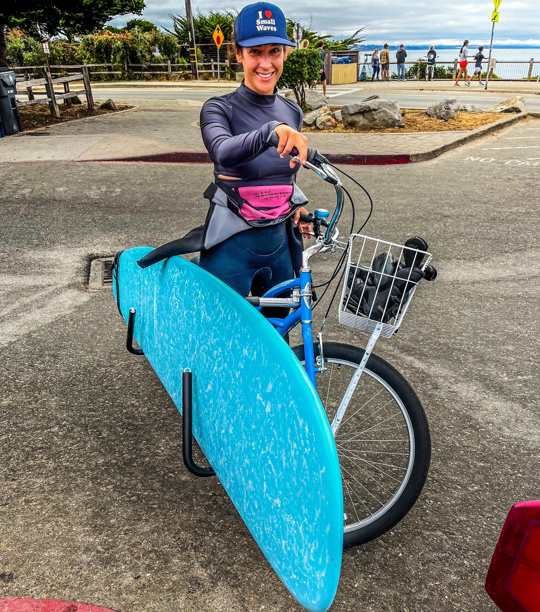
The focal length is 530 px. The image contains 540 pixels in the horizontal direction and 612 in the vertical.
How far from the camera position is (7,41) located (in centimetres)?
3291

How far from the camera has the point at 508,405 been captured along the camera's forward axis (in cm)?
328

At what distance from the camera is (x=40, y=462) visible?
2799 millimetres

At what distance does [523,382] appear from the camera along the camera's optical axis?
351 cm

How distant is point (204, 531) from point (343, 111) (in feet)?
41.5

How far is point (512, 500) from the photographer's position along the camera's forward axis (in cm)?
256

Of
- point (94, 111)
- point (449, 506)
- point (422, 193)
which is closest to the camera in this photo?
point (449, 506)

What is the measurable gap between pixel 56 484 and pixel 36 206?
5729mm

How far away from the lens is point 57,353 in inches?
153

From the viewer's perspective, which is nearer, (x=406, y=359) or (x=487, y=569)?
(x=487, y=569)

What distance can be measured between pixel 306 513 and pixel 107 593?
100 centimetres

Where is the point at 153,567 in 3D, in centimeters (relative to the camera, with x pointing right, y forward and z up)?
(-48, 221, -108)

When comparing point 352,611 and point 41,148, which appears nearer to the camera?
point 352,611

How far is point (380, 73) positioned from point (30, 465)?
1398 inches

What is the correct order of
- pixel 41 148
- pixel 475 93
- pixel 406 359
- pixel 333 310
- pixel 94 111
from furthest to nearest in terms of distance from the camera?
1. pixel 475 93
2. pixel 94 111
3. pixel 41 148
4. pixel 333 310
5. pixel 406 359

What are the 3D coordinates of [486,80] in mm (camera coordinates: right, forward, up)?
(10338, 25516, 10767)

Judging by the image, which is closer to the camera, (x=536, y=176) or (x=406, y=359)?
(x=406, y=359)

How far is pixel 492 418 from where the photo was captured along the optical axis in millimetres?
3162

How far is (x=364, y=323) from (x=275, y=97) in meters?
1.17

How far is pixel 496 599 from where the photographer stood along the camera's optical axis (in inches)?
54.2

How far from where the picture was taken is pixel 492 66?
34.1 metres

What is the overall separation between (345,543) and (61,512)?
4.29ft

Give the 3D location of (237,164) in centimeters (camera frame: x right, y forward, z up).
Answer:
(-13, 215, 57)
